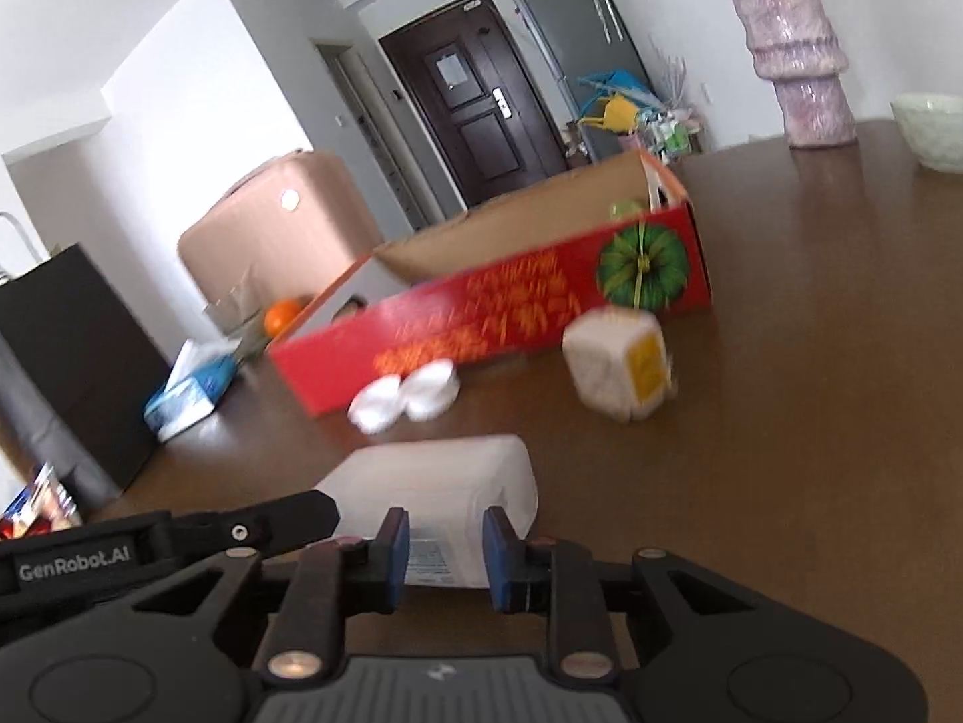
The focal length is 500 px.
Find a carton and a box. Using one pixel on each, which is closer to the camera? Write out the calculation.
Carton: pixel (622, 363), depth: about 21.3 cm
Box: pixel (509, 320), depth: about 31.3 cm
Depths: 21.3 < 31.3
Closer: carton
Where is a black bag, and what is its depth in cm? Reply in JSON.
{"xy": [62, 375], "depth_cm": 48.8}
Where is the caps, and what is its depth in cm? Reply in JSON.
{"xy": [405, 394], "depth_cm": 33.0}
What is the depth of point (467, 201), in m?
4.703
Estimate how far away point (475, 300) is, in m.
0.310
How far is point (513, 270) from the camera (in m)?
0.291
